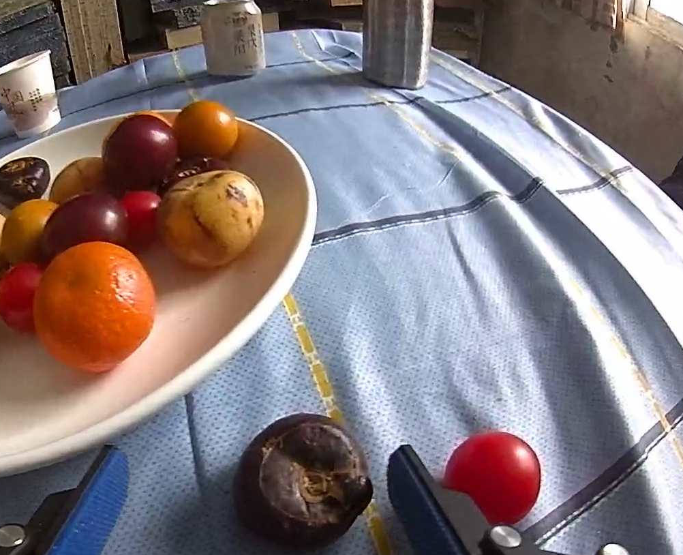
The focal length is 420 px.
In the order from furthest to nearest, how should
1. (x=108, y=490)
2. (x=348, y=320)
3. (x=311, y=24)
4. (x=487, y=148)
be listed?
(x=311, y=24) → (x=487, y=148) → (x=348, y=320) → (x=108, y=490)

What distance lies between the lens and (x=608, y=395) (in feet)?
0.480

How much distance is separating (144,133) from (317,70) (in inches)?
12.25

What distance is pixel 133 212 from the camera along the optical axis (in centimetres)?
17.1

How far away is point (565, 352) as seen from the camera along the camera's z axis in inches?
6.55

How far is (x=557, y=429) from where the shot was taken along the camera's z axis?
14.3 cm

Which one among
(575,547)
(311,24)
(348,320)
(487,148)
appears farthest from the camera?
(311,24)

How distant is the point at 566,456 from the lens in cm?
13.4

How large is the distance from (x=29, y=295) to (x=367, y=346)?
136 millimetres

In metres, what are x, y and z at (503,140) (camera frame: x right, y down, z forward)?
(0.141, -0.118, 0.327)

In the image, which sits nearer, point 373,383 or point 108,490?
point 108,490

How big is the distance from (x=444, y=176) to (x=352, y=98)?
0.149 meters

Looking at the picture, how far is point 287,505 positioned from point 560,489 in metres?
0.101

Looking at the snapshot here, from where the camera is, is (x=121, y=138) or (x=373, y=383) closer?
(x=373, y=383)

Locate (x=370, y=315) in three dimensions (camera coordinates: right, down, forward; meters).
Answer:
(0.012, 0.016, 0.176)

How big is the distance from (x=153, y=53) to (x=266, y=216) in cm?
119.2

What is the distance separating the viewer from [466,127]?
0.320 meters

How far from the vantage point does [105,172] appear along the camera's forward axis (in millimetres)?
182

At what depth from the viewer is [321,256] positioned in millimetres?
200

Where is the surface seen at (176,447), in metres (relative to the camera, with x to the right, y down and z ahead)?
(-0.055, 0.057, 0.124)

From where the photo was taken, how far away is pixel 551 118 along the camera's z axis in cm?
36.0

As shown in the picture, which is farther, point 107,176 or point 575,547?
point 107,176

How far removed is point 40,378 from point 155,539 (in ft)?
0.261
